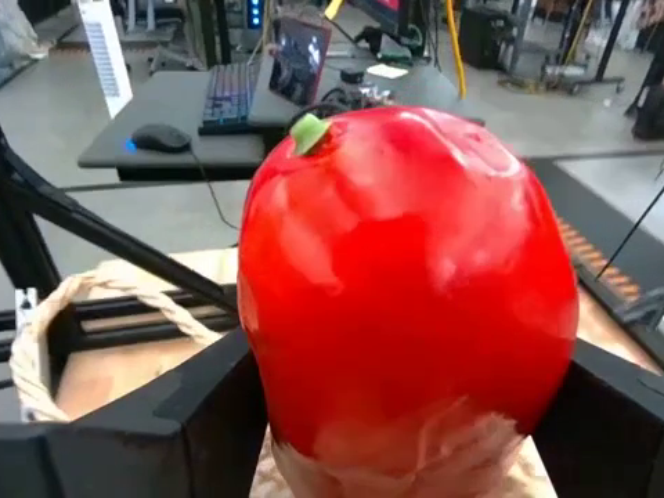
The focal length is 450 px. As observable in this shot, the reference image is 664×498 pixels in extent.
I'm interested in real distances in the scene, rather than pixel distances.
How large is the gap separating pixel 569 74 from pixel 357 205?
5.172 m

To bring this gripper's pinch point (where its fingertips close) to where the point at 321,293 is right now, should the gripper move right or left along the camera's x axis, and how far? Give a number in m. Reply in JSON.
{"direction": "left", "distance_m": 0.018}

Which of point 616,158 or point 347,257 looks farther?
point 616,158

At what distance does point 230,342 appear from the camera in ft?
0.286

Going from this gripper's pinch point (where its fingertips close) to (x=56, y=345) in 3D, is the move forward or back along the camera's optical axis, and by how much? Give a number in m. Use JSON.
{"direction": "forward", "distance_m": 0.424}

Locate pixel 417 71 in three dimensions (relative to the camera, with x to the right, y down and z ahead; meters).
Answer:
(0.215, -0.448, 1.120)

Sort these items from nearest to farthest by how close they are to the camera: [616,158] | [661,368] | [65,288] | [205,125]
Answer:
[65,288] < [661,368] < [205,125] < [616,158]

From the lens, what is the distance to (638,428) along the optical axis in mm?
60

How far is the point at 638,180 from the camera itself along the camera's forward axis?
9.377 ft

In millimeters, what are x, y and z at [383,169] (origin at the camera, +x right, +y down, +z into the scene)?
(8, -12, 67)

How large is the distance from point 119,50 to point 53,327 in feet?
9.488

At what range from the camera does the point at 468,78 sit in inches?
179.85

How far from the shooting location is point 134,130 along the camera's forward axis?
37.58 inches

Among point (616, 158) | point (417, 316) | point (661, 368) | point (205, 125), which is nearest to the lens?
point (417, 316)

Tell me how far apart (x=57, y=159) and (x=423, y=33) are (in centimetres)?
254.3

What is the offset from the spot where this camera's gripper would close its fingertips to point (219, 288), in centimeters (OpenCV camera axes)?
(-15.8, 3.1, 46.6)

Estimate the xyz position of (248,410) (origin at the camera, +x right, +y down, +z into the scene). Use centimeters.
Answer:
(-1.5, 2.9, 8.2)

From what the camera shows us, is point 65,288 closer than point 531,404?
No

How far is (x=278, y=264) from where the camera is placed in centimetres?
6.9

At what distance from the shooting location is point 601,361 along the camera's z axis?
7.4 cm

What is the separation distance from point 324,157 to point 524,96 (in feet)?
15.535

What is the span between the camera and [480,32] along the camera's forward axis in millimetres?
4766

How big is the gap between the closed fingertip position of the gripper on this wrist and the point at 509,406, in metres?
0.040

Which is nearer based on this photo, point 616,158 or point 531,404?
point 531,404

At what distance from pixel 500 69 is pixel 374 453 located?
17.939ft

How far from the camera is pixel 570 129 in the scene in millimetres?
3538

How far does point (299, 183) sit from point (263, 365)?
32mm
